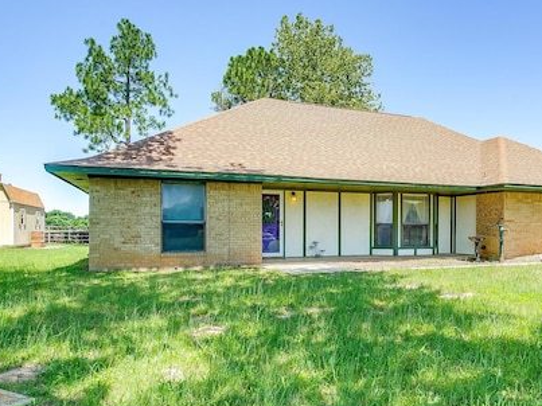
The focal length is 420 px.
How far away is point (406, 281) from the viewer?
8330 mm

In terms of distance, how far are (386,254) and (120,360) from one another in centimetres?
1197

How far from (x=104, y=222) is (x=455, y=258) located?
35.0 ft

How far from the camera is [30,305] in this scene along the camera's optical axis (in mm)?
6251

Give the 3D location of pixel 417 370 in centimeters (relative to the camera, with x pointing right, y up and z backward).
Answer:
(124, -142, -336)

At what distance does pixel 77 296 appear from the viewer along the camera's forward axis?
23.3ft

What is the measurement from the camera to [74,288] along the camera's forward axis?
7984mm

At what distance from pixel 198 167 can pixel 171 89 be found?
16.8 meters

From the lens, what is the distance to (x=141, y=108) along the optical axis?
26438 mm

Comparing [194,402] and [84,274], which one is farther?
[84,274]

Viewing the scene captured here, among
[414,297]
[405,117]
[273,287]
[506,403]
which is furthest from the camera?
[405,117]

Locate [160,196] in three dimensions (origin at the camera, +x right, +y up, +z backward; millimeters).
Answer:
(-2806, 127, -11529)

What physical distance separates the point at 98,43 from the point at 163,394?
2556cm

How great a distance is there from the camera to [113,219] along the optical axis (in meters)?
11.3

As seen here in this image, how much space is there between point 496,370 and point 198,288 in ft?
18.7

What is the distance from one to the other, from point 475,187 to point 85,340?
12.5 meters

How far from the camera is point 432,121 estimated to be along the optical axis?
19.2m

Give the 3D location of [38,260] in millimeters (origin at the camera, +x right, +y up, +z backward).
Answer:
(-7738, -1983, -15304)

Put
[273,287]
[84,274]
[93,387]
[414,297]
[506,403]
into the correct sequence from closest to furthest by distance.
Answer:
[506,403]
[93,387]
[414,297]
[273,287]
[84,274]

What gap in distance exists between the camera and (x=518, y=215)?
13175 millimetres

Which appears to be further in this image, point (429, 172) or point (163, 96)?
point (163, 96)

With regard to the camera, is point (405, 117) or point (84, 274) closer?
point (84, 274)

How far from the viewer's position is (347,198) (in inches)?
575
